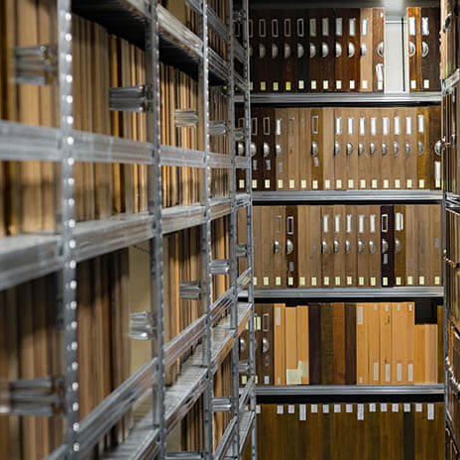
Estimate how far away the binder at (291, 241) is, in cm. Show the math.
Endpoints: (291, 206), (291, 287)
Physical span ≈ 38.8 cm
Apparent span = 287 - 206 = 81 px
Focal length ≈ 830 px
Depth = focal length × physical span / apparent span = 830 × 38.8 / 81 = 397.6 cm
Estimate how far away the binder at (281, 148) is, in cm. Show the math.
Endpoints: (283, 109), (283, 190)
Physical span ≈ 38.7 cm
Apparent span = 190 - 109 = 81 px
Depth = focal length × physical span / apparent span = 830 × 38.7 / 81 = 396.6 cm
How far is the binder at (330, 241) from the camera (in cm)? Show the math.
Endpoints: (331, 206), (331, 286)
Physical span ≈ 38.6 cm
Apparent span = 286 - 206 = 80 px
Depth = focal length × physical span / apparent span = 830 × 38.6 / 80 = 400.5 cm
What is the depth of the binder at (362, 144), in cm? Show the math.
Endpoints: (363, 110), (363, 189)
Physical span ≈ 38.1 cm
Apparent span = 189 - 110 = 79 px
Depth = focal length × physical span / apparent span = 830 × 38.1 / 79 = 400.3 cm
